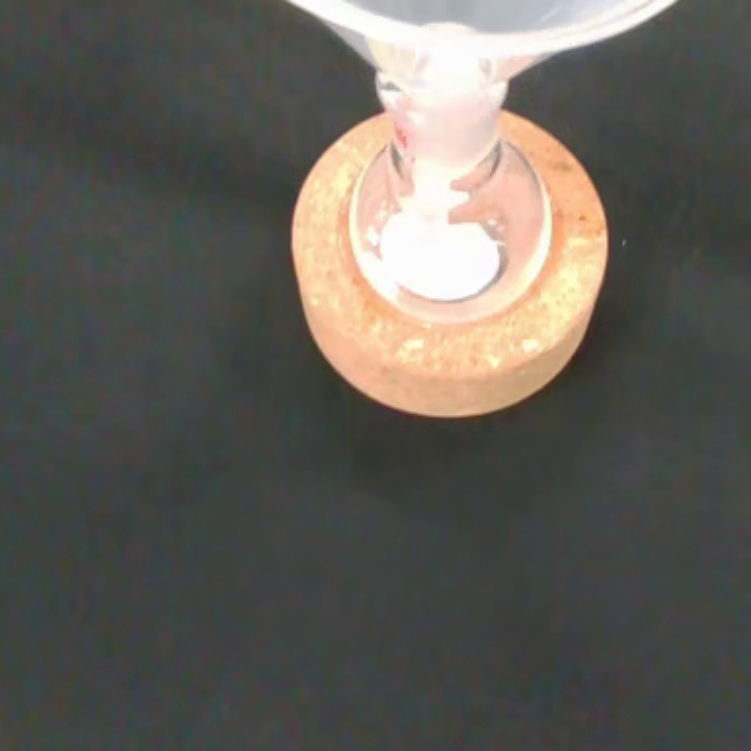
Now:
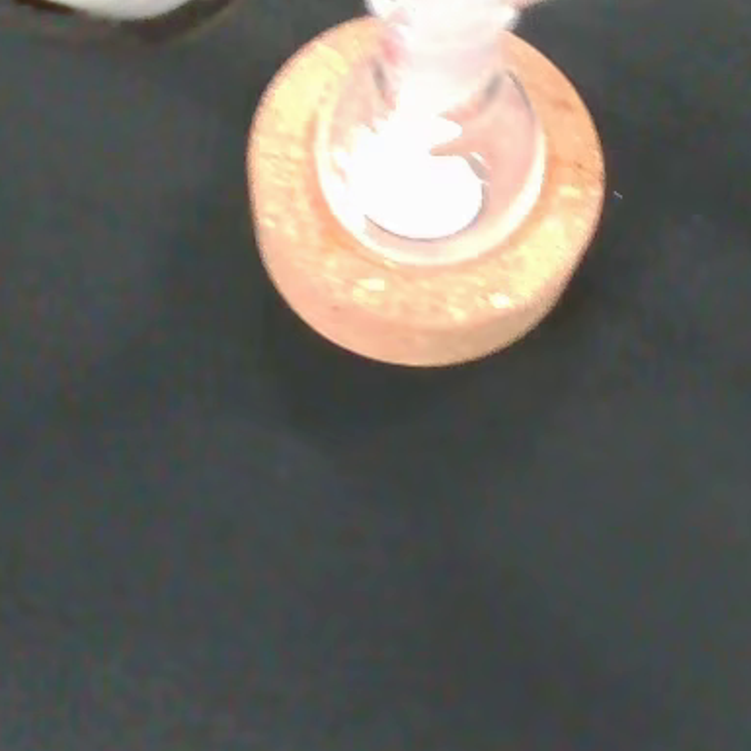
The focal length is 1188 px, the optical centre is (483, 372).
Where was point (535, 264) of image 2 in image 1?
[556, 308]
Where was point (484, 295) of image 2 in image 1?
[515, 342]
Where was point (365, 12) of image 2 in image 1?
[380, 108]
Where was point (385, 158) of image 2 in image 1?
[411, 232]
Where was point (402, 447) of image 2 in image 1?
[457, 490]
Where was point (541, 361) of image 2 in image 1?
[573, 398]
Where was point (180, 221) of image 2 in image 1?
[235, 313]
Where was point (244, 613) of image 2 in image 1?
[333, 655]
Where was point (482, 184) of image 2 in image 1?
[498, 244]
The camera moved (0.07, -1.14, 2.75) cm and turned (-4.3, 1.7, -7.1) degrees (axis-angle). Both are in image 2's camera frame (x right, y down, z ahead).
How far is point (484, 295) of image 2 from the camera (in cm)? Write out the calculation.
Match in image 1: (515, 342)
Lens distortion: small
Without the rotation = (515, 342) rotated by (4.3, -1.7, 7.1) degrees = (489, 255)
Shift in y = 255 - 295 = -40 px
Pixels from centre = 255 - 372 = -117 px
Depth = (focal length * move down - pixels from centre * move ahead) / shift = (1188 * (-1.14) - (-117) * 2.75) / (-40) = (-1354.32 - (-321.75)) / (-40) = -1032.57 / (-40) = 25.8 cm
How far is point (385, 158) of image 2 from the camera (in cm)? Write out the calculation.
Match in image 1: (411, 232)
Lens distortion: small
Without the rotation = (411, 232) rotated by (4.3, -1.7, 7.1) degrees = (398, 130)
Shift in y = 130 - 158 = -28 px
Pixels from centre = 130 - 372 = -242 px
Depth = (focal length * move down - pixels from centre * move ahead) / shift = (1188 * (-1.14) - (-242) * 2.75) / (-28) = (-1354.32 - (-665.5)) / (-28) = -688.82 / (-28) = 24.6 cm
